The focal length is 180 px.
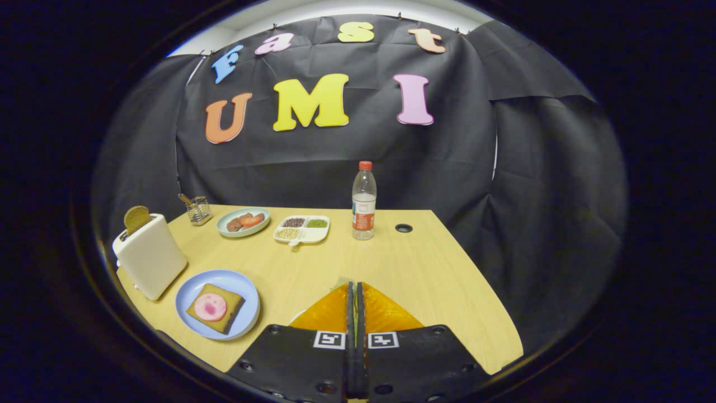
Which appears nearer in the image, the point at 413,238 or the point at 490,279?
the point at 413,238

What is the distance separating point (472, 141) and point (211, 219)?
48.69 inches

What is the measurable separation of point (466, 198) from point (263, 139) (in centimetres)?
102.6

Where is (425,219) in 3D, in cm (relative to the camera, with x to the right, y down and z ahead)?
(22.4, 5.8, 62.1)

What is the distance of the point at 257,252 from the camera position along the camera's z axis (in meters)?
0.403

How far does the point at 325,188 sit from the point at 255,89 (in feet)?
2.354

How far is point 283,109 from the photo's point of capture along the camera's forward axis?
0.649 metres

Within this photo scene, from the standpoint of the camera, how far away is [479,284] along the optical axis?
283mm

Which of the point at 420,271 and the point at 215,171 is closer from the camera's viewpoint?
the point at 420,271

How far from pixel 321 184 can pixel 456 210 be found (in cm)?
66.7

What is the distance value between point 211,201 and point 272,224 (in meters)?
0.608

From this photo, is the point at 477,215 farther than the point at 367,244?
Yes

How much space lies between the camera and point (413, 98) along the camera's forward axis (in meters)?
0.634

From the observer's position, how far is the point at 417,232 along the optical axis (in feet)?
1.742

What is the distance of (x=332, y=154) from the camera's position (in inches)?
28.98

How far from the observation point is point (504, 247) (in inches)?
25.37

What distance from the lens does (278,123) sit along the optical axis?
67.1 cm

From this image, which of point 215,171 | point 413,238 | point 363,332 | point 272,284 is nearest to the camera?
point 363,332

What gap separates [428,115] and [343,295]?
0.821 meters

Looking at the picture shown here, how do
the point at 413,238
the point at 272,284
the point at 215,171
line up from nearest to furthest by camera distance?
the point at 272,284 < the point at 413,238 < the point at 215,171

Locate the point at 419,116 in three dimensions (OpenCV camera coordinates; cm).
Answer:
(24.5, -44.8, 66.7)

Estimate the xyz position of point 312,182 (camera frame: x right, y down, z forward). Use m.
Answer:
(-0.223, -0.119, 0.774)

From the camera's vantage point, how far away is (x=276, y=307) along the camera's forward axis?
24.5 centimetres
